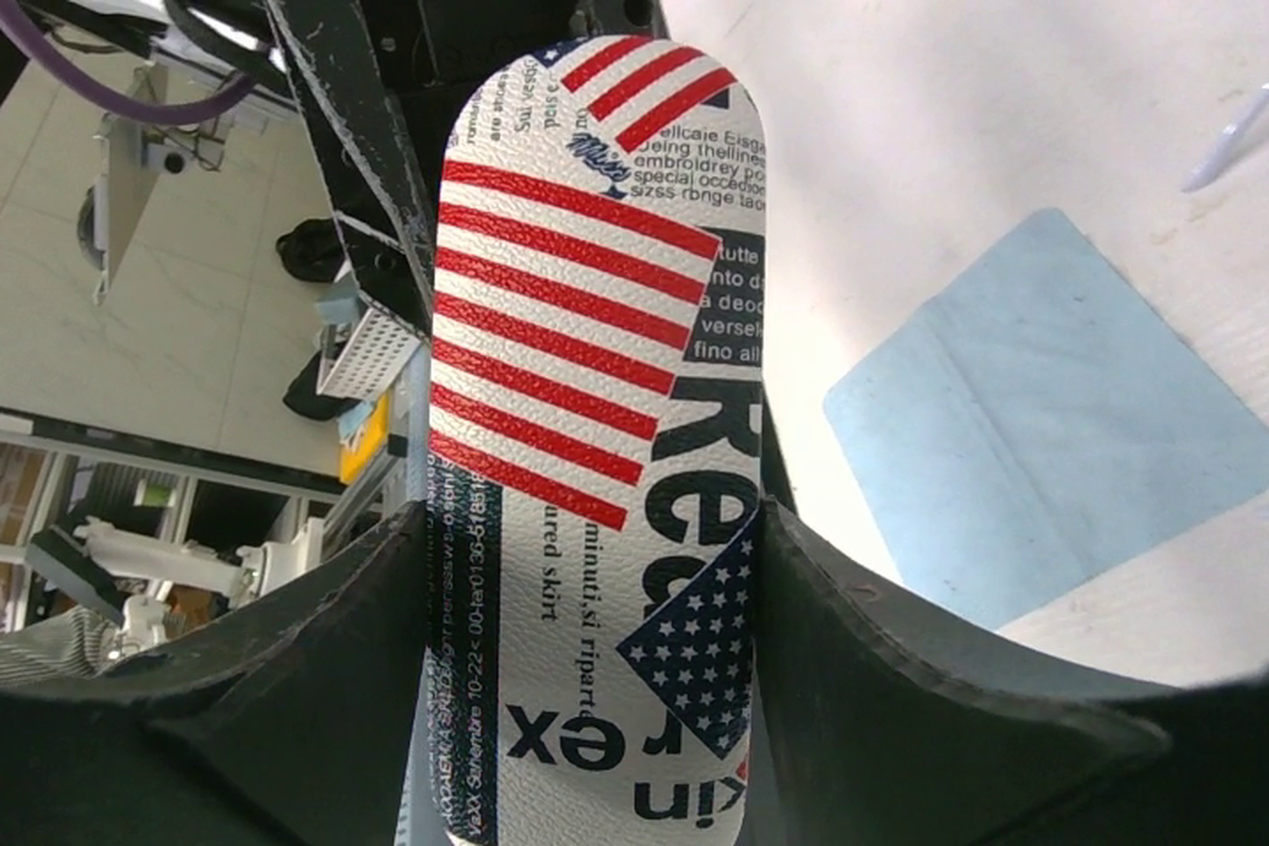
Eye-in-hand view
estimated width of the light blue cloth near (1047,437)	13.1cm
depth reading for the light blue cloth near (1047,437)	28.4cm
